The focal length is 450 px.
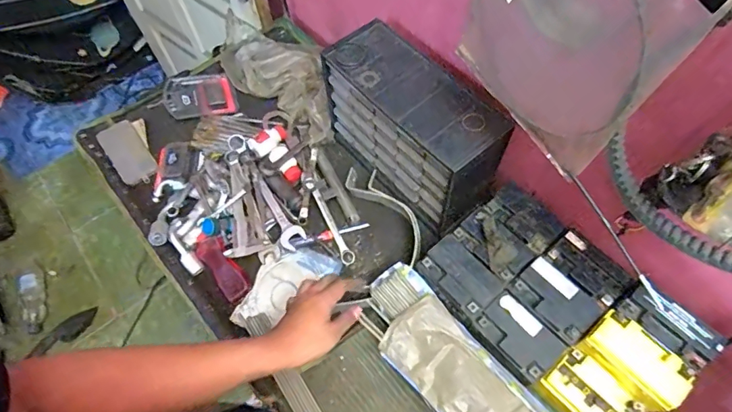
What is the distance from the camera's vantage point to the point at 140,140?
84.8cm

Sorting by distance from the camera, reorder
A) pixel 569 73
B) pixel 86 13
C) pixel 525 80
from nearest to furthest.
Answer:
pixel 569 73 → pixel 525 80 → pixel 86 13

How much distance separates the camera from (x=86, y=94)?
1.94 metres

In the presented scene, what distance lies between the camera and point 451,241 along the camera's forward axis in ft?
2.17

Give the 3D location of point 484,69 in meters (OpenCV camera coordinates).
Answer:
(0.137, -0.158, 0.520)

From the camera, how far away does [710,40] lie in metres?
0.41

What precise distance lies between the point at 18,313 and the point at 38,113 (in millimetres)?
906

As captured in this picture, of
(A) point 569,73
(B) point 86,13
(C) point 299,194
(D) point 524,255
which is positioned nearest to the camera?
(A) point 569,73

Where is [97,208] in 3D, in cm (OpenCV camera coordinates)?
(-101.2, 0.9, 170.0)

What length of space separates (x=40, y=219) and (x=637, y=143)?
192.5 centimetres

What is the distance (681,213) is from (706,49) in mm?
152

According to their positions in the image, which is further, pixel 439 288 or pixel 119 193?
pixel 119 193

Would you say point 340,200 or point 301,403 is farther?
point 340,200

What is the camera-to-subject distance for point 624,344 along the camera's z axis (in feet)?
1.85

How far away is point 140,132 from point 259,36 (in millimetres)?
320

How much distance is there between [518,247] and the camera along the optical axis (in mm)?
648

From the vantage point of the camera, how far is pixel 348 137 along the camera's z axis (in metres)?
0.82

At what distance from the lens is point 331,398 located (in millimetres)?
661

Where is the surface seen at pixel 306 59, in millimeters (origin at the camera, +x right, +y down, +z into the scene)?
(-120, -295, 909)

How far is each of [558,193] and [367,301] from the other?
0.34 meters

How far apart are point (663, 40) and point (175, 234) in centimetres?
72.4

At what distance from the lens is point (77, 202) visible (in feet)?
5.61

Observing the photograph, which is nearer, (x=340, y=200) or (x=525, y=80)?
(x=525, y=80)
